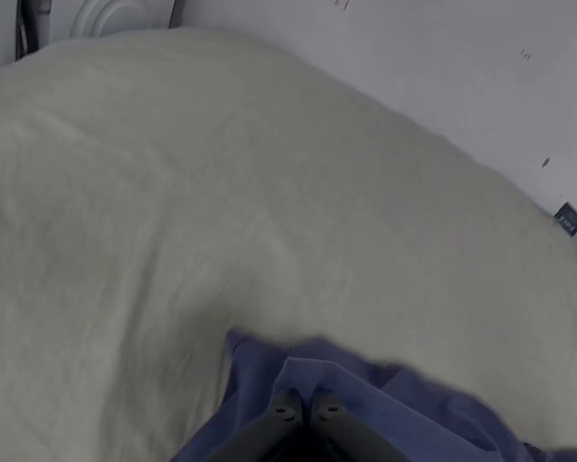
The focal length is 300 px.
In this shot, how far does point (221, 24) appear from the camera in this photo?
100.5 cm

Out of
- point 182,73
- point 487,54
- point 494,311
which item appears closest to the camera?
point 494,311

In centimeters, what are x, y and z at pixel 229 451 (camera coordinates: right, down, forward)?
(-1.7, 5.8, 6.2)

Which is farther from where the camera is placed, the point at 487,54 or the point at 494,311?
the point at 487,54

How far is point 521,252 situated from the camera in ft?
1.66

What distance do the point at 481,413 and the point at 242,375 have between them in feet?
0.75

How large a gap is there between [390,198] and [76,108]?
1.527 ft

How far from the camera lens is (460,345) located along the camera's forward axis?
0.26 metres

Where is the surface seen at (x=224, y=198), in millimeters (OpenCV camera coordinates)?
(-64, -33, 292)

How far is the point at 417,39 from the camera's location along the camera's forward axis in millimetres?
830

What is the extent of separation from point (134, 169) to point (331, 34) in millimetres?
966

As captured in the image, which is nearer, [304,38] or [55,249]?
[55,249]

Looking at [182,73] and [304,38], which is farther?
[304,38]

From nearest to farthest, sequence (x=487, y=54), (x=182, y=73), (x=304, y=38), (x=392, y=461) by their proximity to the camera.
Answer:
(x=392, y=461), (x=182, y=73), (x=487, y=54), (x=304, y=38)

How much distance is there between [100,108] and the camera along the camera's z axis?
1.099ft

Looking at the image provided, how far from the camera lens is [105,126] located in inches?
12.26

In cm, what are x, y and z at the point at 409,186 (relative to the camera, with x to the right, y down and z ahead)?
(20.3, -7.8, 47.1)

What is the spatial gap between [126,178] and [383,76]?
38.92 inches

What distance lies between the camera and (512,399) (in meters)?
0.23

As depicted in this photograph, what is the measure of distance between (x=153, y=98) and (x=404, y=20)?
0.90 m

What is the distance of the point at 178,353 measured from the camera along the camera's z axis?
0.18m

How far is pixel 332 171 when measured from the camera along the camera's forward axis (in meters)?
0.40

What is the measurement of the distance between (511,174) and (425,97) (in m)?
0.47
